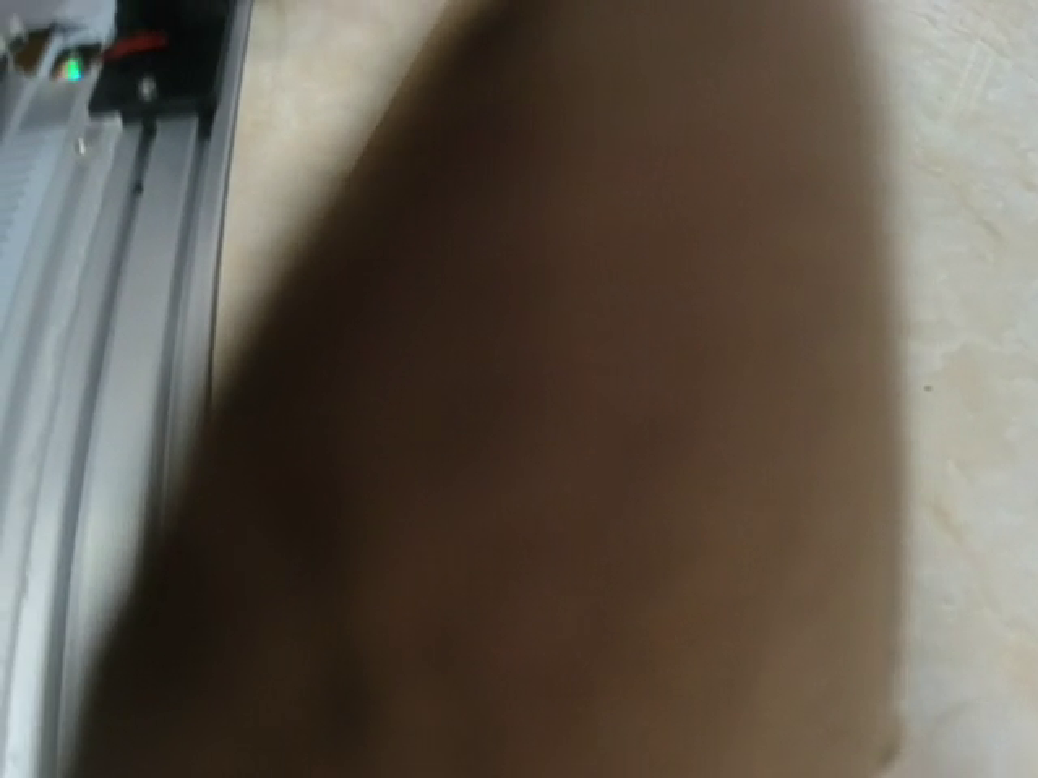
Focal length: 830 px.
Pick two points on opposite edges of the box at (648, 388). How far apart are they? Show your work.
Physical span ≈ 25.3 cm
Endpoints: (229, 388), (899, 388)
Span in pixels = 899 − 229 = 670 px
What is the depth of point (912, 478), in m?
0.278
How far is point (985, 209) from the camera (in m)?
0.376
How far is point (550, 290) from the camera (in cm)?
32.2
